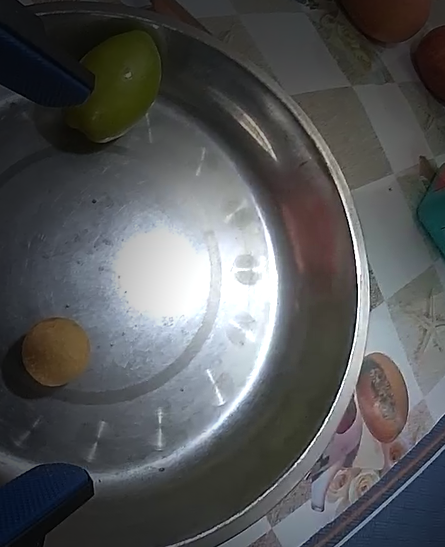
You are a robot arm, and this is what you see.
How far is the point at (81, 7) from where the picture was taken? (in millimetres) 164 mm.
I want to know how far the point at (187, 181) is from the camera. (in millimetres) 203 mm, roughly.
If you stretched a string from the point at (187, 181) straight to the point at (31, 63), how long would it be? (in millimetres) 125 mm
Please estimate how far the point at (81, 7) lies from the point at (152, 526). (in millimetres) roughly 221 mm
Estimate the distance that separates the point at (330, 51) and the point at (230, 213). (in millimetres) About 161 mm apart.
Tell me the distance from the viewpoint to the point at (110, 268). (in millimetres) The camera is 180 mm from the point at (110, 268).
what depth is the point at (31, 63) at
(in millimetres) The camera is 81 mm from the point at (31, 63).
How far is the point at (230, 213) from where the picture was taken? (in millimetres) Close to 209 mm.
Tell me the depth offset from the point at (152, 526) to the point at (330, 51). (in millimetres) The point at (330, 51) sits 132 mm further back.
